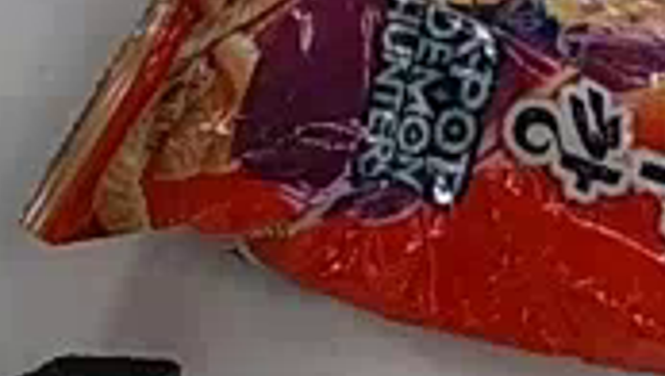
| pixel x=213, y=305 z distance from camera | 8.5 inches. |
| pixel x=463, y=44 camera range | 7.9 inches. |
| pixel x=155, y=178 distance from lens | 7.6 inches. |
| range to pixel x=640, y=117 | 7.9 inches. |
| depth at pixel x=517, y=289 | 7.9 inches. |
